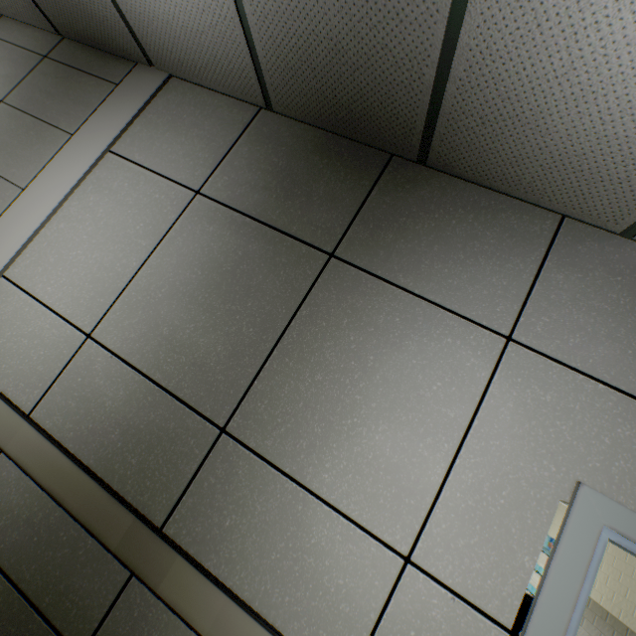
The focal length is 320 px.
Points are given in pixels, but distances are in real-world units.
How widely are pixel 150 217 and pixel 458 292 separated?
5.79 ft

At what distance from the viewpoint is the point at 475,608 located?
3.80 feet

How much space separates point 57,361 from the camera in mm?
1677

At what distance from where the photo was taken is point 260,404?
58.0 inches

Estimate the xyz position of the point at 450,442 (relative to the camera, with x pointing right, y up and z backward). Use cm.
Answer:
(55, -52, -133)

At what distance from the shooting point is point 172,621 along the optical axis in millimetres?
1267

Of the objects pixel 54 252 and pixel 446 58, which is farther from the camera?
pixel 54 252

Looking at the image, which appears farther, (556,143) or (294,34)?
(294,34)

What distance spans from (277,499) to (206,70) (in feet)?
7.99

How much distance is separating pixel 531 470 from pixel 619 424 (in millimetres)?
400

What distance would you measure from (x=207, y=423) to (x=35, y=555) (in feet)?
3.03

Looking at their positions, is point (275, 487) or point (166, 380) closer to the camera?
point (275, 487)

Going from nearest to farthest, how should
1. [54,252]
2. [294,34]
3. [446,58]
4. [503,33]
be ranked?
1. [503,33]
2. [446,58]
3. [294,34]
4. [54,252]

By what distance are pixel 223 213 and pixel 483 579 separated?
6.74 ft

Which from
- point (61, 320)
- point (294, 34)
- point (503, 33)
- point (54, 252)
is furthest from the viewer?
point (54, 252)

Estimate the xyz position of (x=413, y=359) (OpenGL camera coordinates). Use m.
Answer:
(0.44, -0.19, -1.45)

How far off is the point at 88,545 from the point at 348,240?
1836 millimetres

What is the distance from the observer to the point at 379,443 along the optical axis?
136 centimetres

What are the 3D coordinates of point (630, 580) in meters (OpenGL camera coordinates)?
(3.03, -2.55, -3.09)

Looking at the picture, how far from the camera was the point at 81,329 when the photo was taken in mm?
1714

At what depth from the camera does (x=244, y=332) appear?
1.59 meters

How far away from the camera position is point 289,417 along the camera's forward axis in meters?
1.44

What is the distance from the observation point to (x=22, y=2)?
7.76 ft
